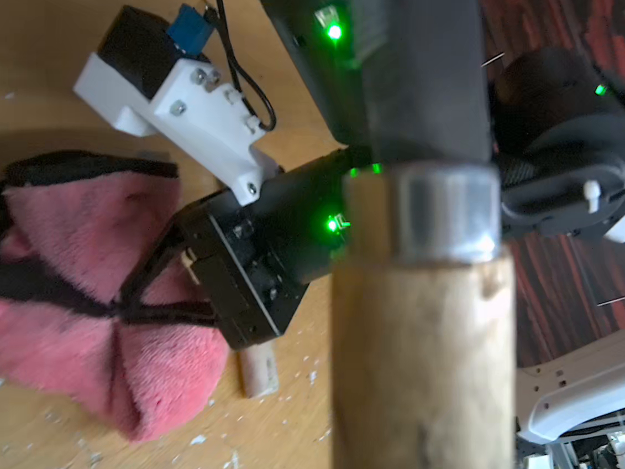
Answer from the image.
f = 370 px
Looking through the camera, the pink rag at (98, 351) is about 22.3 centimetres away.
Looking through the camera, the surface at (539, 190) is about 13.5 centimetres away.
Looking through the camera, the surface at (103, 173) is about 22.4 centimetres away.
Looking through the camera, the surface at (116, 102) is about 19.9 centimetres away.
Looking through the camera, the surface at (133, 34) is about 18.9 centimetres away.
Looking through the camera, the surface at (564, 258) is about 57.8 centimetres away.
